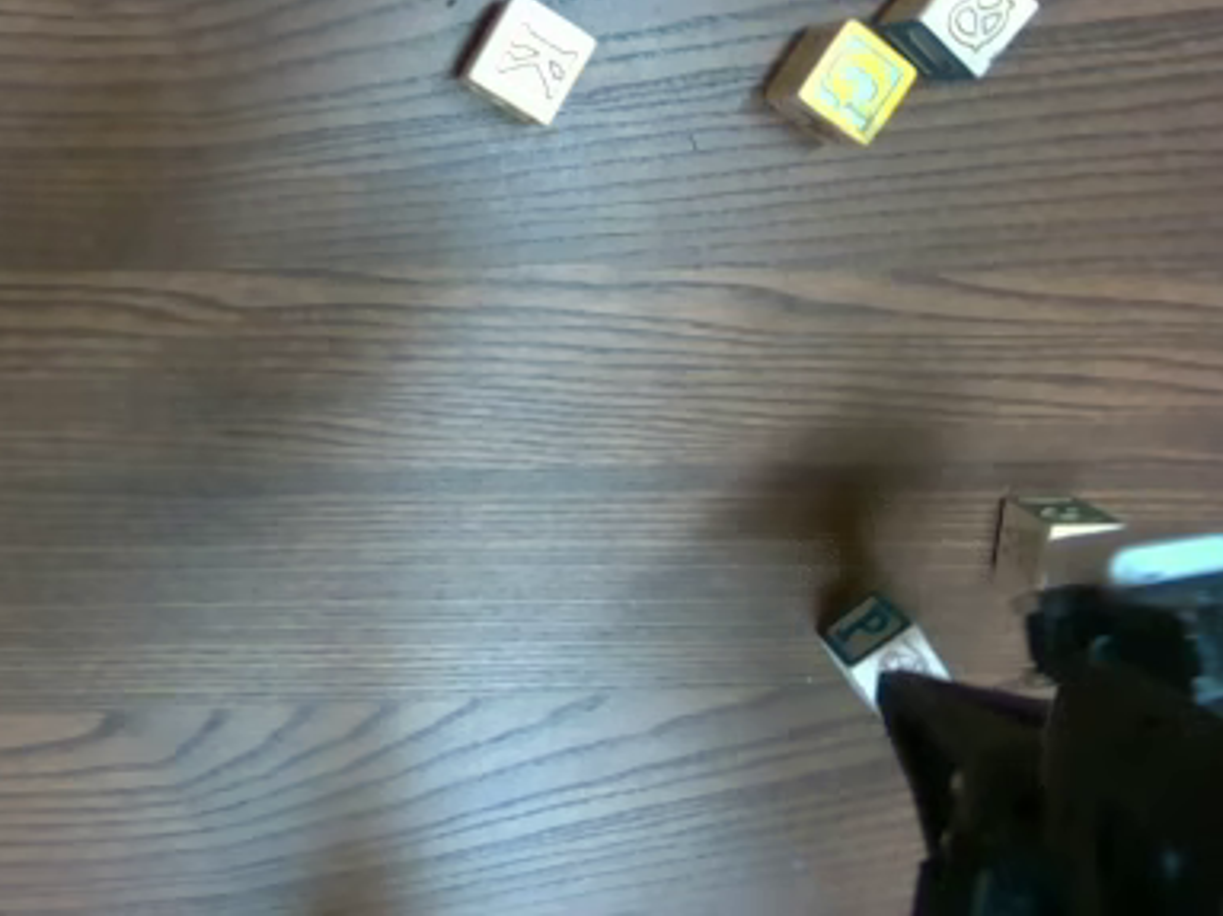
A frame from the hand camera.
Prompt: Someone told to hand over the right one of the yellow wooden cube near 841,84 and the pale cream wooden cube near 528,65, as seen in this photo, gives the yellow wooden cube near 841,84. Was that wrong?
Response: no

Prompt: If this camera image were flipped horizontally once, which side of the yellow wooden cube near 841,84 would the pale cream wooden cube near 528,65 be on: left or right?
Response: right

